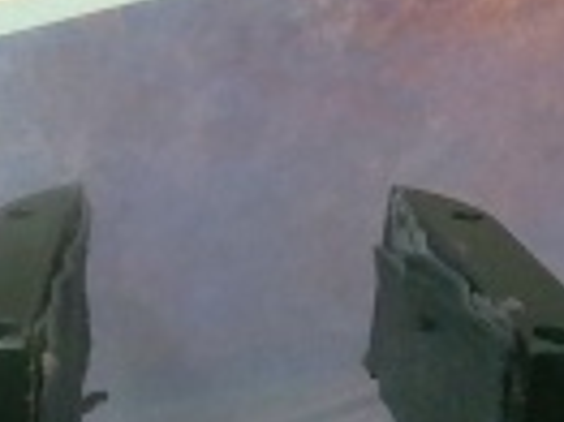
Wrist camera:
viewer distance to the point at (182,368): 14 cm
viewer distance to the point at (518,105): 14 cm
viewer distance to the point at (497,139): 14 cm
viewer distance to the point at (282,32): 12 cm
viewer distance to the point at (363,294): 14 cm
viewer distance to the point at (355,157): 13 cm
